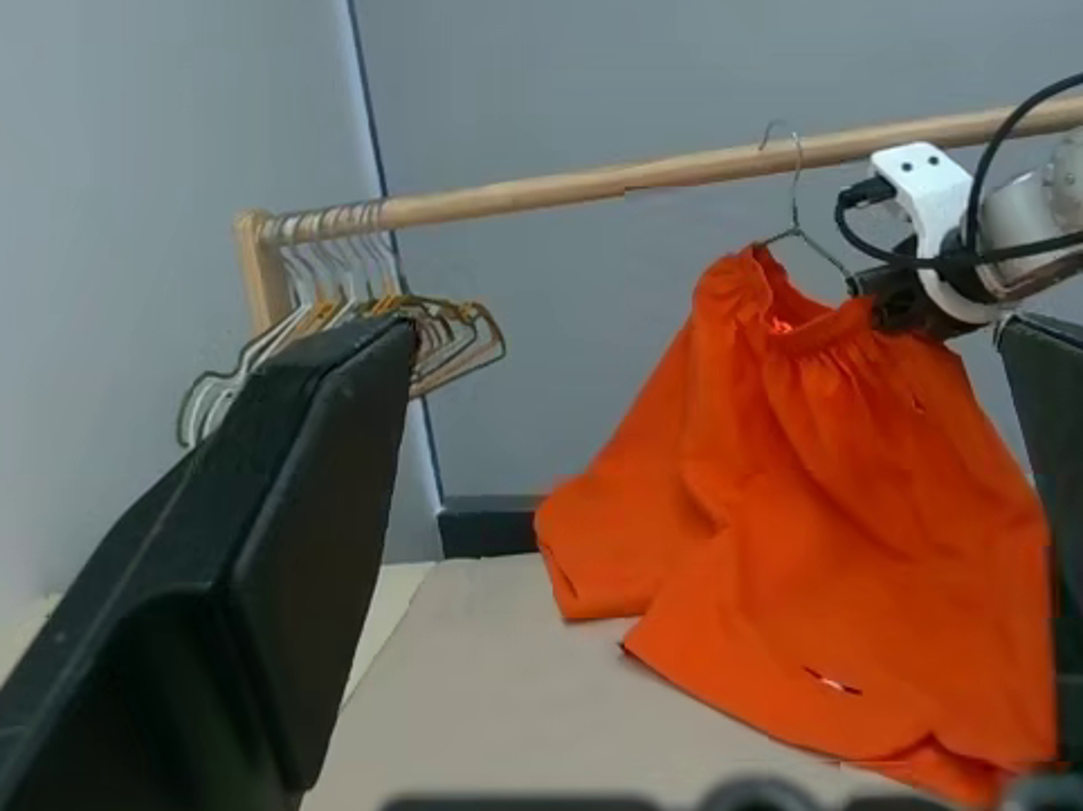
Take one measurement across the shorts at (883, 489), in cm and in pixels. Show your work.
Actual size ≈ 24.0 cm
Edge pixels: (741, 722), (961, 364)
Size in pixels = √((961 - 741)² + (722 - 364)²) = 420 px
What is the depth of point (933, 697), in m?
0.457
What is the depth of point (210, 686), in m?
0.064
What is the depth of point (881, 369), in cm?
55.3
